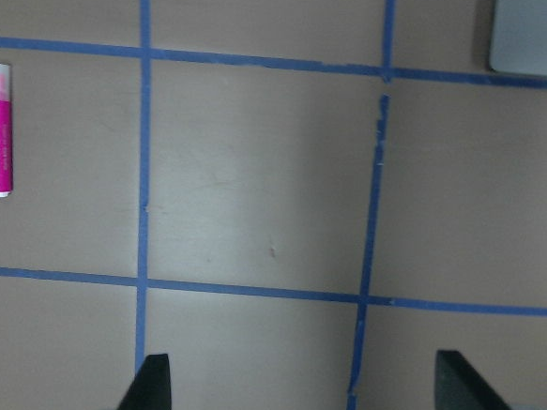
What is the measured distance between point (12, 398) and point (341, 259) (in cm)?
40.7

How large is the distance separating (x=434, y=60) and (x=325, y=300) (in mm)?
274

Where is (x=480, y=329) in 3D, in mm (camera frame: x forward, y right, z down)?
(489, 231, 139)

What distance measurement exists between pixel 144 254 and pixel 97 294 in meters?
0.069

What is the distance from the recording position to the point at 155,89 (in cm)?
43.5

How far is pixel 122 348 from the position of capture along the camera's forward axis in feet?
1.587

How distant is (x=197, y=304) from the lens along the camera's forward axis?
0.477m

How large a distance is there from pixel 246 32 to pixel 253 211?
0.590 ft

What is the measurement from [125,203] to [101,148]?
60mm

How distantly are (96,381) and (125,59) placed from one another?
354 mm

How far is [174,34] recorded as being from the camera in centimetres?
42.6

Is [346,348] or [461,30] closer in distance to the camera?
[461,30]

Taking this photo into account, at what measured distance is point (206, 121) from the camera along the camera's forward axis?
0.442 meters

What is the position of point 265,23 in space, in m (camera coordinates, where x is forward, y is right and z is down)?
(0.427, -0.008, -0.178)

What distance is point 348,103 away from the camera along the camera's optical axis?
1.451ft

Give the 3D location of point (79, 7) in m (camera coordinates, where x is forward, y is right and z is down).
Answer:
(0.420, -0.189, -0.192)

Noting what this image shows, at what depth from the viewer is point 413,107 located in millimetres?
444

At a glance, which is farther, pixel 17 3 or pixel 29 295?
pixel 29 295

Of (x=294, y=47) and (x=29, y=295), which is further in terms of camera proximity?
(x=29, y=295)

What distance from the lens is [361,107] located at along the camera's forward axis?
44.3 cm

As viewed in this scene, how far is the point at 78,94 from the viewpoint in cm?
43.4
